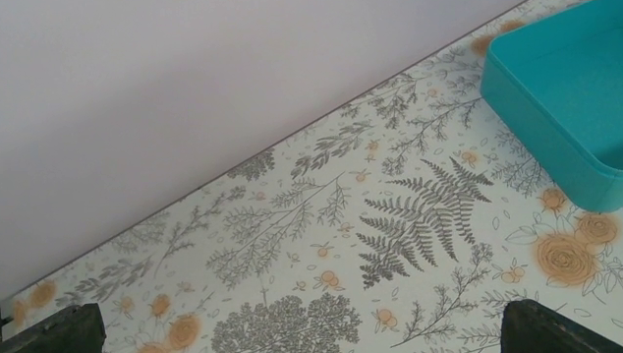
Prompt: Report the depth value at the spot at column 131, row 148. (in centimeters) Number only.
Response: 40.7

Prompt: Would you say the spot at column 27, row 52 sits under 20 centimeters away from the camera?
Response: No.

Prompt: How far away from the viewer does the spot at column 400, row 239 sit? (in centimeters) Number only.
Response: 39.0

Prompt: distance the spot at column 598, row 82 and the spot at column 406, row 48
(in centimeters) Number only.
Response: 19.7

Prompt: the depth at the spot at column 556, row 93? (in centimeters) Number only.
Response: 44.1

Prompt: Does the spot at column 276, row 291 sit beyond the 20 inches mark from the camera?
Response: No.

